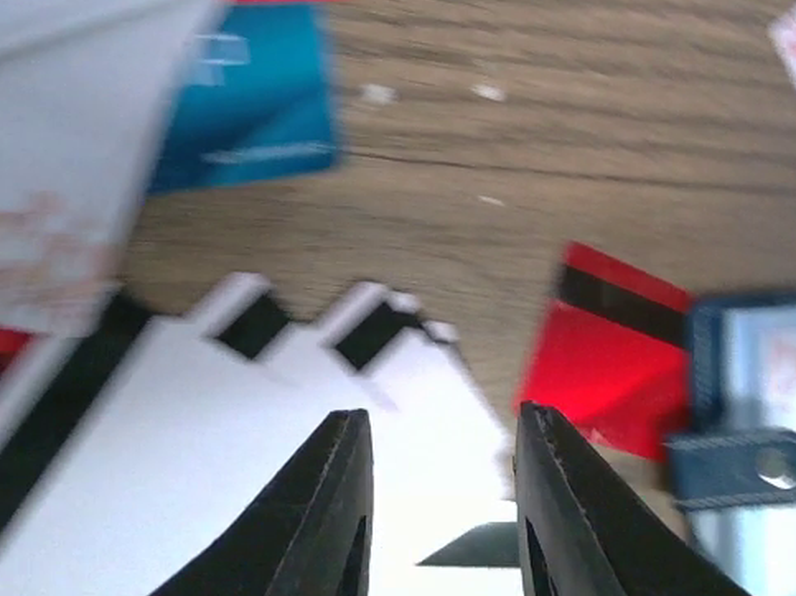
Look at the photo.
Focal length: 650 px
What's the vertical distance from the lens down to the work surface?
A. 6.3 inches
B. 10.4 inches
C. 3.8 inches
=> A
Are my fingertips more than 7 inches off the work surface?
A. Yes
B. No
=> B
